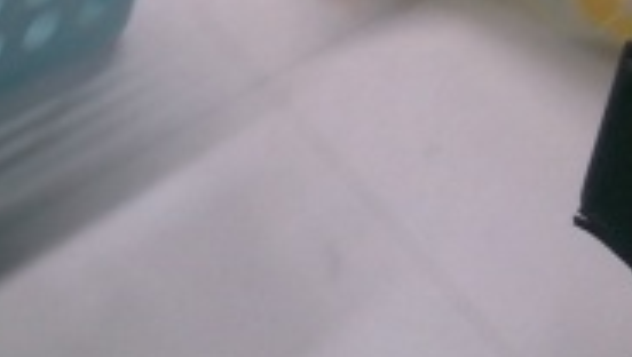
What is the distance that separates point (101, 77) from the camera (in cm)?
18.4

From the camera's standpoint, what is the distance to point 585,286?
199 millimetres

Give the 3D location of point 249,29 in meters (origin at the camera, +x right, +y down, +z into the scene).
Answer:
(-0.019, -0.042, 0.207)

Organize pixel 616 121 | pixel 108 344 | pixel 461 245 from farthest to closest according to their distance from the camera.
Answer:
pixel 461 245 → pixel 108 344 → pixel 616 121

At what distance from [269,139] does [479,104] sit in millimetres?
64

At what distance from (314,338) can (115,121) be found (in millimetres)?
69

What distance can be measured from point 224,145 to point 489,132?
0.245 ft

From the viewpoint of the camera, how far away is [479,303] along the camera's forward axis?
187 mm

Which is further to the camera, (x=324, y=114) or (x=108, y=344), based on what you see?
(x=324, y=114)

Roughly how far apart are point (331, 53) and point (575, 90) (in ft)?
0.241

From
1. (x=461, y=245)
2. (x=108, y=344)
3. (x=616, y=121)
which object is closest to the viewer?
(x=616, y=121)

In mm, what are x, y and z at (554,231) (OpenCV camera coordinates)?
(59, 13, 205)

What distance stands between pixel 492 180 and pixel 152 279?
9.5cm

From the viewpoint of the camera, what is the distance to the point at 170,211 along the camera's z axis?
172 millimetres

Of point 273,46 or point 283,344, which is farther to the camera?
point 273,46

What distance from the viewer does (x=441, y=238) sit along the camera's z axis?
19.2 cm

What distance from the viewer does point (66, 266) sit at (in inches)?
6.20

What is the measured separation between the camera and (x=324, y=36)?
0.703 ft

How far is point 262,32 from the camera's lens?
20.8 centimetres

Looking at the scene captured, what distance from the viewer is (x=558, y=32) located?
24.5 centimetres

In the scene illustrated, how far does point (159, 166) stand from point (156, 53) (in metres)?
0.035

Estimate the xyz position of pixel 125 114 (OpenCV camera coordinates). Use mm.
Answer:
(-47, -16, 181)

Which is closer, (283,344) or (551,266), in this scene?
(283,344)
